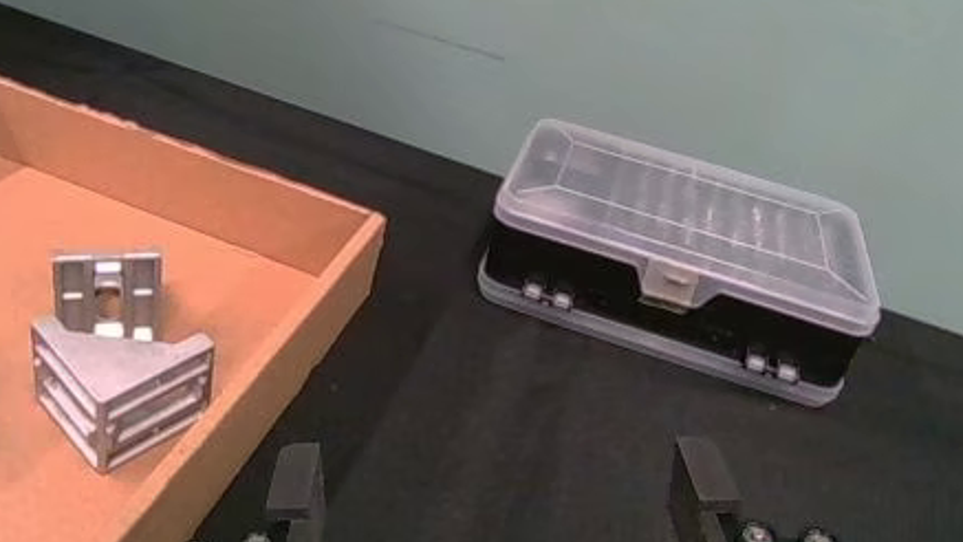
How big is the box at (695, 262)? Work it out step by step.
Real size: about 15.3 cm
Edge pixels: (496, 198), (875, 321)
Size in pixels = sqrt((875 - 496)^2 + (321 - 198)^2) = 398 px
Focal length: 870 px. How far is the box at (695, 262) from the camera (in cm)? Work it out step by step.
Depth = focal length * real size / size in pixels = 870 * 15.3 / 398 = 33.4 cm
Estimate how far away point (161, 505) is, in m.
0.219
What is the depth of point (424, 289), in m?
0.373
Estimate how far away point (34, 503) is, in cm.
25.1
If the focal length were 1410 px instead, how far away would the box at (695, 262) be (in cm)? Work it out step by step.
Depth = focal length * real size / size in pixels = 1410 * 15.3 / 398 = 54.2 cm
